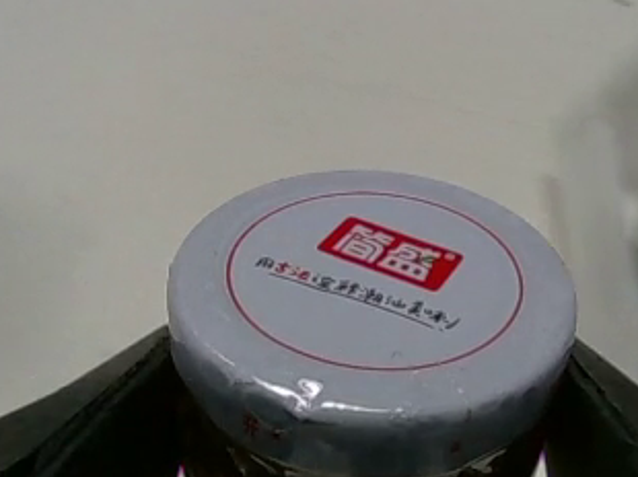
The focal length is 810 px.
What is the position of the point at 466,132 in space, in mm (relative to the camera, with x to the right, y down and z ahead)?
(70, -50, 377)

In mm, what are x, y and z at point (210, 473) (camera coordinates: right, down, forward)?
(-15, 34, 116)

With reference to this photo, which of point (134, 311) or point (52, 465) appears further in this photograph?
point (134, 311)

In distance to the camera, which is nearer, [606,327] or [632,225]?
[606,327]

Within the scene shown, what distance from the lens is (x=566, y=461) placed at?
12.0 centimetres

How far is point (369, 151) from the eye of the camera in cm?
38.1

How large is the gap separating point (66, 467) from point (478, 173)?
29.0 cm

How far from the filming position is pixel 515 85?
389 mm

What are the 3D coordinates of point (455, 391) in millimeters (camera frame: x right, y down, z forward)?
(17, 19, 100)

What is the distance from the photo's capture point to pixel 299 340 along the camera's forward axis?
10.6 centimetres

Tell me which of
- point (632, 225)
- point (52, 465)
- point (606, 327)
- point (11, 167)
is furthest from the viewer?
point (11, 167)

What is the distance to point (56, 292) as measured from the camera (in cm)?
36.7

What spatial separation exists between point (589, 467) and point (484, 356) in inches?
0.87

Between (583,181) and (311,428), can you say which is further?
(583,181)

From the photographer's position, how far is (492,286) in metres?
0.116

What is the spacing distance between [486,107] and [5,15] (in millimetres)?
300

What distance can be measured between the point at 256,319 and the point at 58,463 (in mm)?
31

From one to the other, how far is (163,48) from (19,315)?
0.563 ft

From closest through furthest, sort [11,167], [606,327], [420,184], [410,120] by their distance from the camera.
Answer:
[420,184] < [606,327] < [410,120] < [11,167]

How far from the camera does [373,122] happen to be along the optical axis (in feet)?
1.286

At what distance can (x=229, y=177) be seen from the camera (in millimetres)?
389

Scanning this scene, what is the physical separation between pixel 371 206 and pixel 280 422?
0.150 feet

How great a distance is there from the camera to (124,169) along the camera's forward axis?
1.327ft
